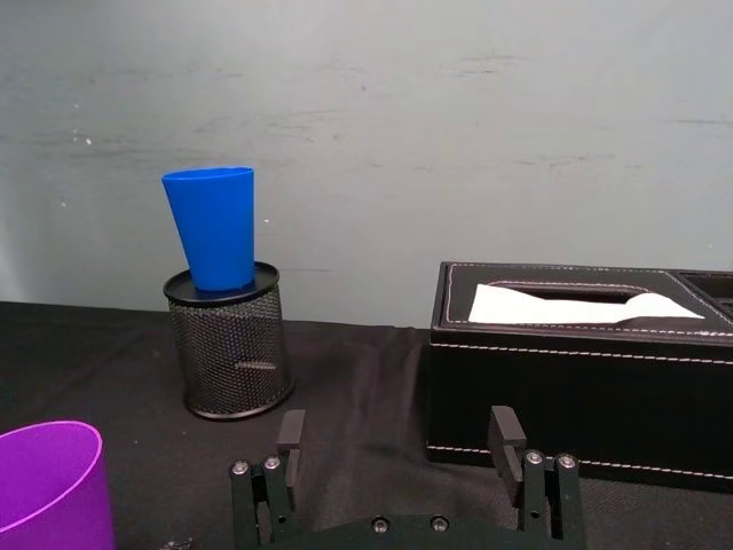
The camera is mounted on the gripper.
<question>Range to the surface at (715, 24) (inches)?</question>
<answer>About 22.8 inches</answer>
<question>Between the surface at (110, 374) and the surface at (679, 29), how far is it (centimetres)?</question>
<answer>About 78.3 centimetres</answer>
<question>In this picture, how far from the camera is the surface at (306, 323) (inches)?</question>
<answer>About 19.0 inches</answer>
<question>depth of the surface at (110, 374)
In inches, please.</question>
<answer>About 15.8 inches</answer>
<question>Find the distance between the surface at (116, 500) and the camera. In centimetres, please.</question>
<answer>About 26.4 centimetres</answer>
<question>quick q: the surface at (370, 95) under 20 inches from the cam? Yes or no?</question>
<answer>No</answer>
